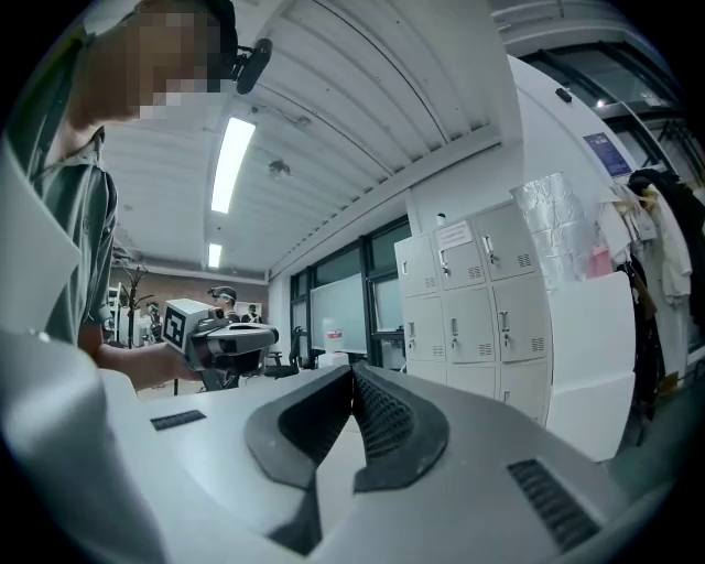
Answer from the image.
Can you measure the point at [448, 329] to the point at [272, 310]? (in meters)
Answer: About 4.454 m
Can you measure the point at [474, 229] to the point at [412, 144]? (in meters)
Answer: About 1.225 m
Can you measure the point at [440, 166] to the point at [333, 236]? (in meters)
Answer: About 1.810 m
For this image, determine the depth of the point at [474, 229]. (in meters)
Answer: About 0.870 m
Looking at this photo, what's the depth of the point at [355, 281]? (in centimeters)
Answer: About 270.3 cm
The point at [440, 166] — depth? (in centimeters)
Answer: About 141.7 cm
